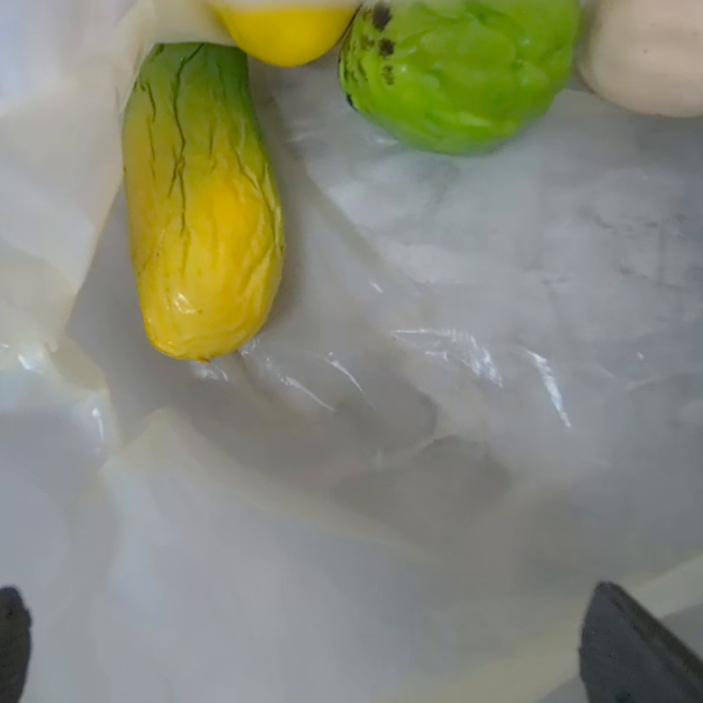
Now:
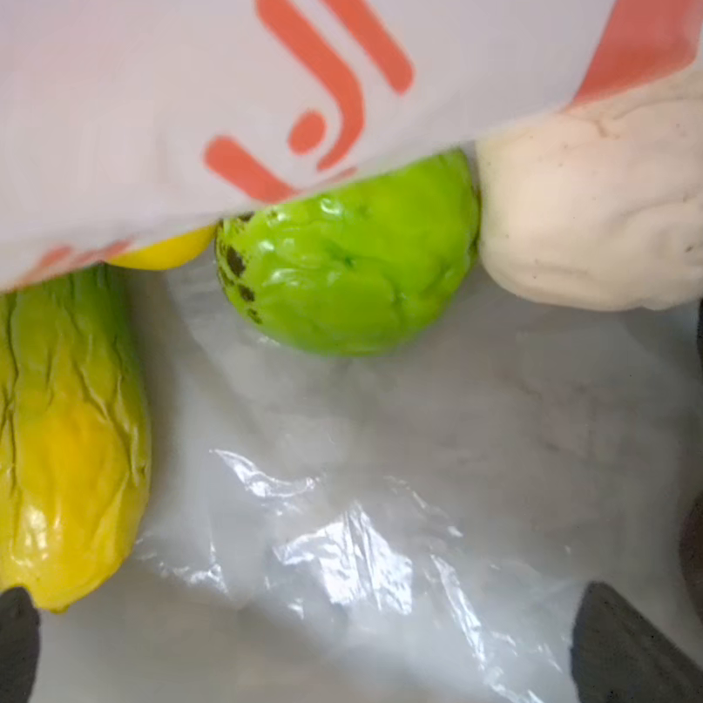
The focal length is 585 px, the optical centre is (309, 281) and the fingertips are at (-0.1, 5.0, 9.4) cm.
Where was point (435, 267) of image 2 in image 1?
[551, 40]
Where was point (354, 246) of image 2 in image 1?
[490, 2]
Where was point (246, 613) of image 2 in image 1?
[343, 410]
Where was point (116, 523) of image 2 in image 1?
[263, 282]
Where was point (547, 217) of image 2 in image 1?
out of view
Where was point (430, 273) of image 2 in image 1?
[546, 44]
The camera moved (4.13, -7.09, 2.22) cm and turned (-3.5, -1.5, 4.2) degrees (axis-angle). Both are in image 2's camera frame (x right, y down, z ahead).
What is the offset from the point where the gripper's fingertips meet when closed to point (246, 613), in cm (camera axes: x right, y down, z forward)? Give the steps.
Match in image 1: (343, 410)
Lens distortion: small
With the camera's turn undone = (343, 410) rotated by (3.5, 1.5, -4.2) degrees = (366, 370)
Parallax in y = 370 − 613 = -243 px
Pixels from centre = 370 − 281 = 89 px
Depth = (focal length × move down − pixels from centre × move ahead) ÷ parallax = (585 × (-7.09) − 89 × 2.22) ÷ (-243) = (-4147.65 − 197.58) ÷ (-243) = -4345.23 ÷ (-243) = 17.9 cm
Right of the camera ≈ -1.9 cm
Down from the camera ≈ 9.5 cm
From the fingertips = (right, down, depth) − fingertips = (-1.9, 9.5, 17.9) − (-0.1, 5.0, 9.4) = (-1.8, 4.5, 8.5) cm
Would closing now pinch that exact spot? no
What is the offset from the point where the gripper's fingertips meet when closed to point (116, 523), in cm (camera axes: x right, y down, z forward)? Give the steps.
Match in image 1: (263, 282)
Lens distortion: small
With the camera's turn undone = (263, 282) rotated by (3.5, 1.5, -4.2) degrees = (277, 249)
Parallax in y = 249 − 523 = -274 px
Pixels from centre = 249 − 281 = -32 px
Depth = (focal length × move down − pixels from centre × move ahead) ÷ parallax = (585 × (-7.09) − (-32) × 2.22) ÷ (-274) = (-4147.65 − (-71.04)) ÷ (-274) = -4076.61 ÷ (-274) = 14.9 cm
Right of the camera ≈ -4.9 cm
Down from the camera ≈ 5.8 cm
From the fingertips = (right, down, depth) − fingertips = (-4.9, 5.8, 14.9) − (-0.1, 5.0, 9.4) = (-4.8, 0.8, 5.5) cm
Would closing now pinch that exact spot? no
